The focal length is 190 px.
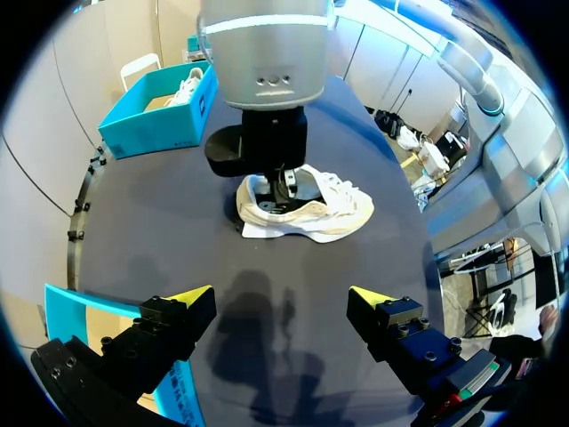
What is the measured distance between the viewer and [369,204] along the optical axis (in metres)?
0.364

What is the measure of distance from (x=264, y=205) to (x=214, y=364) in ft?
1.033

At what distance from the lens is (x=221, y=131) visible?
21.0 cm

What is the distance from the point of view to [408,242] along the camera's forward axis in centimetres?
41.5

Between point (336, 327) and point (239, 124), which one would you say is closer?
point (336, 327)

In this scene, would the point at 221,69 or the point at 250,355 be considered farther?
the point at 250,355

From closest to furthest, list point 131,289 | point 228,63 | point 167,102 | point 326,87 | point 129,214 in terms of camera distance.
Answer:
point 228,63
point 131,289
point 129,214
point 167,102
point 326,87

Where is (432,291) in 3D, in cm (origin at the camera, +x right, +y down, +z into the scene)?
(41.0, 20.0, 36.3)

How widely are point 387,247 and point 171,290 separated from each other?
0.479 m

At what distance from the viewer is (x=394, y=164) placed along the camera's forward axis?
54.2cm

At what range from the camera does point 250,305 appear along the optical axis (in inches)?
12.14

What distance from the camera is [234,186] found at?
40.9cm

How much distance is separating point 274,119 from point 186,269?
0.304 meters

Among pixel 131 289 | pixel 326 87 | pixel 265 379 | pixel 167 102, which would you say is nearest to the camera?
pixel 265 379

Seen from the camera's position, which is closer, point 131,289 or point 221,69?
point 221,69

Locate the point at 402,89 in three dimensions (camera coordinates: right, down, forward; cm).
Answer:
(153.1, -164.4, 161.1)

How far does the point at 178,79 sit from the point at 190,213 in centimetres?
59.5

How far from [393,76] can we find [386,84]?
160 mm

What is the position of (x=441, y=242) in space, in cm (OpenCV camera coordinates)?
(72.2, 11.1, 62.3)

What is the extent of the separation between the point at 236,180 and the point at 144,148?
305mm

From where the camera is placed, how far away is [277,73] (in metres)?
0.101

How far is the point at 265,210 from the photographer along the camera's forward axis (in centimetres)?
33.7

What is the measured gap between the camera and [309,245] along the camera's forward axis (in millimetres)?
374
